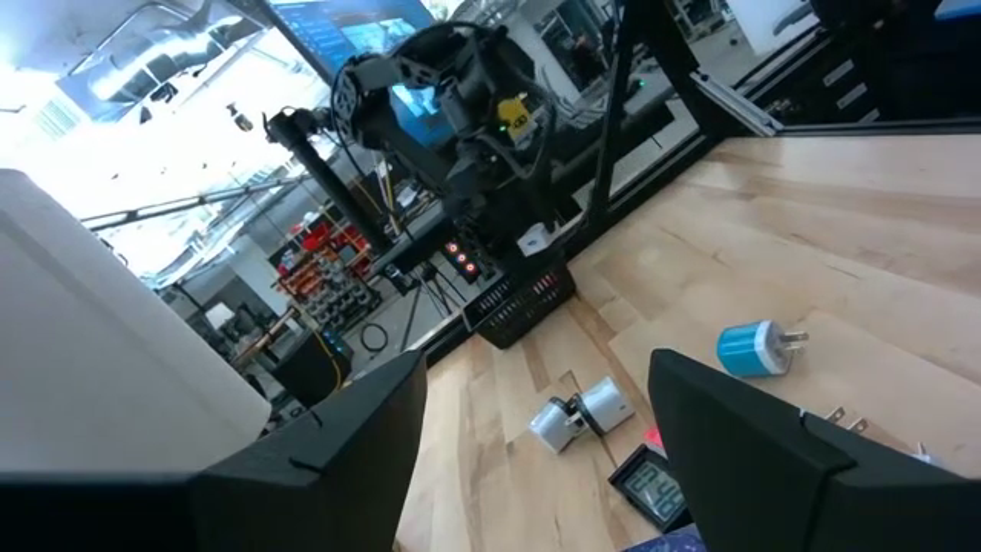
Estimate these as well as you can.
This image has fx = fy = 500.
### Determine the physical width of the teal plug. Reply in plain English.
3.5 cm

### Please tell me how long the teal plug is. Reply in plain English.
Looks like 5.0 cm.

